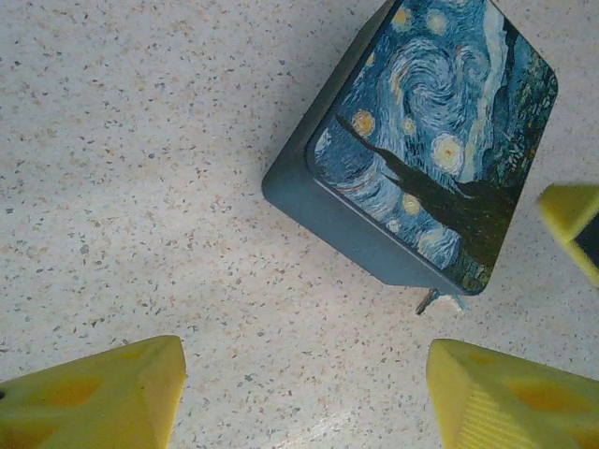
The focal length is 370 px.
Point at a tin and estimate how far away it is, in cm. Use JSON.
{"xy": [426, 140], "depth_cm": 19.4}
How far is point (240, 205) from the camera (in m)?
0.228
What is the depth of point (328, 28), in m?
0.268
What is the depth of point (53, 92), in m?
0.195
